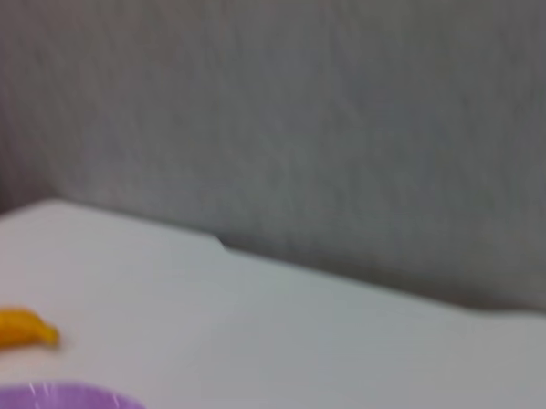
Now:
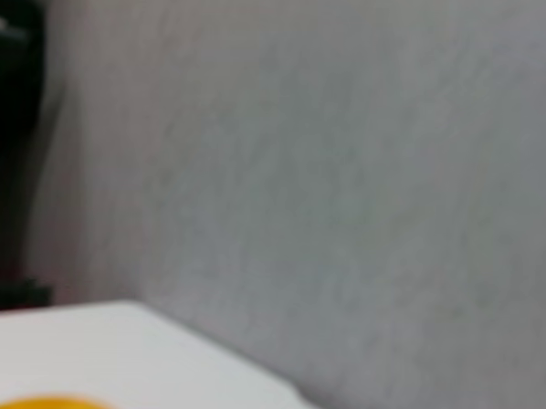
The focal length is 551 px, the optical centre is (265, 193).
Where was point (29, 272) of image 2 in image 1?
out of view
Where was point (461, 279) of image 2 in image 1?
[346, 81]
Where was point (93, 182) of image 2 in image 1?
out of view
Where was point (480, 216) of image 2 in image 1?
[351, 9]
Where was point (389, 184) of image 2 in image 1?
[258, 1]
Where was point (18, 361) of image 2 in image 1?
out of view
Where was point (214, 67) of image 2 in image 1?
out of view
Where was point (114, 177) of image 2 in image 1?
out of view
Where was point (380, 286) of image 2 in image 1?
[276, 111]
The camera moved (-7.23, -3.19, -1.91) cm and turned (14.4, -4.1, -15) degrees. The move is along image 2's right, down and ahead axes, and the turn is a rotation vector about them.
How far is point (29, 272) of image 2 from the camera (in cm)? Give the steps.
Match in image 1: out of view, so can't triangulate
Depth ≈ 128.9 cm
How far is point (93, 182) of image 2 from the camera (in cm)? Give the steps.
Match in image 1: out of view, so can't triangulate
Depth ≈ 109.7 cm
